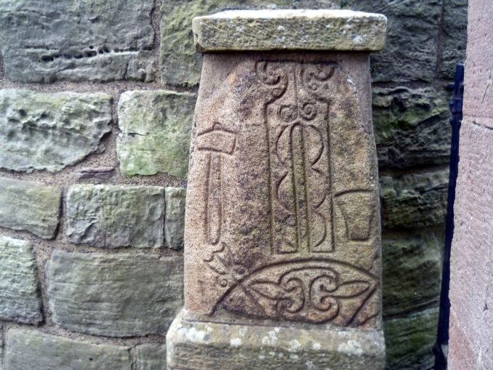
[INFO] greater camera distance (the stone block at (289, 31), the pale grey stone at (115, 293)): The pale grey stone
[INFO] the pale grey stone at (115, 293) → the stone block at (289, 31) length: 1.08 m
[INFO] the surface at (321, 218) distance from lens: 2.15 m
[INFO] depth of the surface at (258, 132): 2.12 m
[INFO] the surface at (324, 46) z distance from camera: 2.07 m
